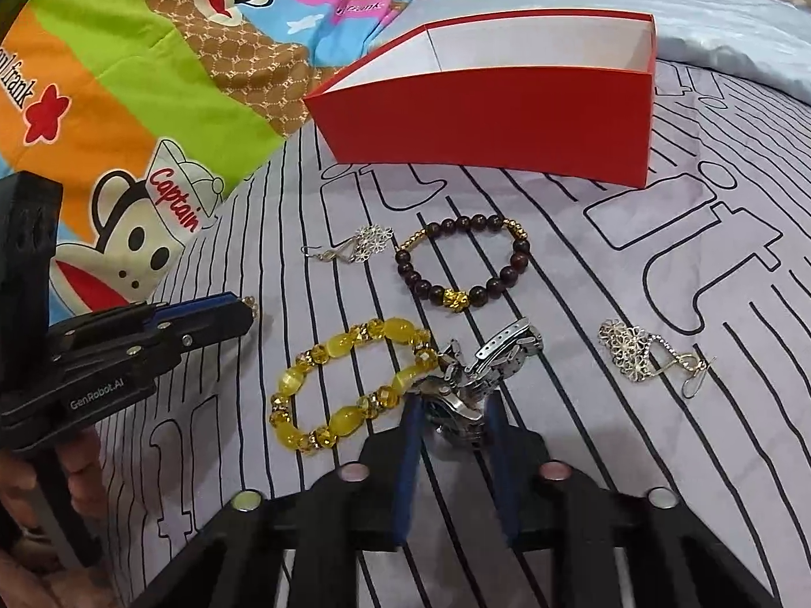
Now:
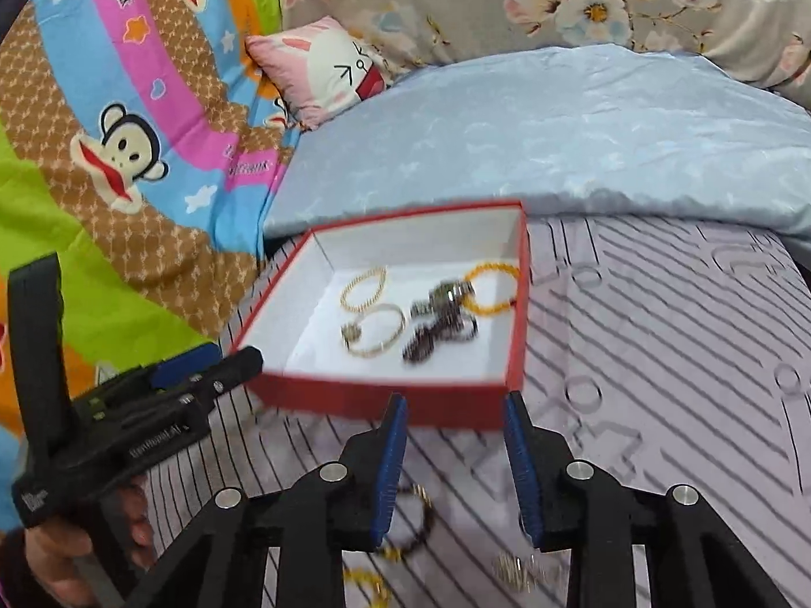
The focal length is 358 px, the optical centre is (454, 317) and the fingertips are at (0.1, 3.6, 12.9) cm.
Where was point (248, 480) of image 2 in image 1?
[292, 239]
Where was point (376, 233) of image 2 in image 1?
[495, 30]
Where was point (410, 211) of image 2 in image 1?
[536, 10]
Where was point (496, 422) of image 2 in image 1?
[622, 164]
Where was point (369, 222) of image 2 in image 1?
[490, 19]
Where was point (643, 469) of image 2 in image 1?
[788, 266]
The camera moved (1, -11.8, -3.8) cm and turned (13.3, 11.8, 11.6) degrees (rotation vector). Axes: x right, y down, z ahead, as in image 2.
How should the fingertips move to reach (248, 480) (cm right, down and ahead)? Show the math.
Match in image 1: (292, 239)
Lens distortion: too large to triangulate
Estimated depth ~ 24.0 cm
Right of the camera ~ -17.2 cm
Down from the camera ~ 13.7 cm
From the fingertips = (right, down, depth) - fingertips = (-17.2, 13.7, 24.0) - (0.1, 3.6, 12.9) = (-17.3, 10.1, 11.1) cm
Between the fingers? no
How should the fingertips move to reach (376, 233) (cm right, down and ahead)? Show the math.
Match in image 1: (495, 30)
Lens distortion: too large to triangulate
Estimated depth ~ 34.8 cm
Right of the camera ~ -7.9 cm
Down from the camera ~ -8.4 cm
From the fingertips = (right, down, depth) - fingertips = (-7.9, -8.4, 34.8) - (0.1, 3.6, 12.9) = (-8.0, -12.0, 21.9) cm
Between the fingers? no
